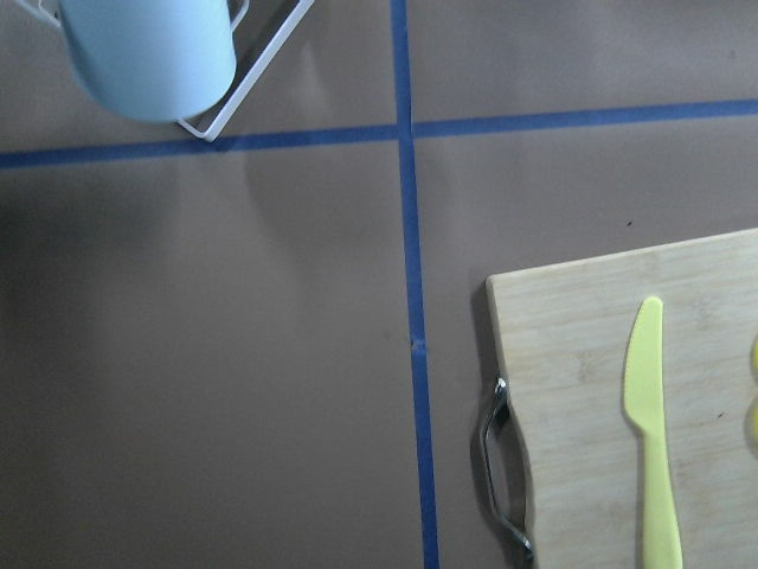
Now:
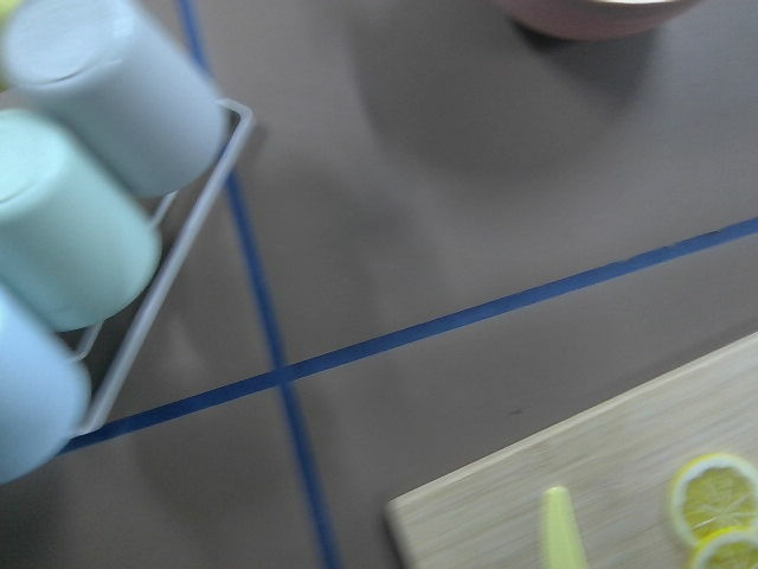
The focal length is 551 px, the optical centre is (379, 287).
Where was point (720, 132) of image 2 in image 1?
out of view
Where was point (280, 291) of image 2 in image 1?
[421, 43]
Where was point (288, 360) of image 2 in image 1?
[413, 117]
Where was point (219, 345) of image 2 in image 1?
[348, 85]
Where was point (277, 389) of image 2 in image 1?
[396, 143]
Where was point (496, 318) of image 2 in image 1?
[635, 125]
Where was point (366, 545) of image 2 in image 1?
[451, 313]
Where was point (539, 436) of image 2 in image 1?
[649, 248]
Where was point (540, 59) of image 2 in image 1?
out of view
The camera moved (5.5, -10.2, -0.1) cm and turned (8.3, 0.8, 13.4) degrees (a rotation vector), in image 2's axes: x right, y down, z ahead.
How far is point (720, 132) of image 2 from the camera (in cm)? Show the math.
In image 1: out of view, so can't triangulate
Depth by eye ≈ 36.9 cm
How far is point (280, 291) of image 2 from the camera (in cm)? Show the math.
In image 1: (421, 43)
Lens distortion: small
Without the rotation = (421, 43) rotated by (-8.3, -0.8, -13.4) degrees = (366, 131)
Disparity in y = 131 − 291 = -160 px
Pixels from centre = 131 − 287 = -156 px
Depth = (focal length × move down − pixels from centre × move ahead) ÷ disparity = (551 × (-10.2) − (-156) × (-0.1)) ÷ (-160) = (-5620.2 − 15.6) ÷ (-160) = -5635.8 ÷ (-160) = 35.2 cm
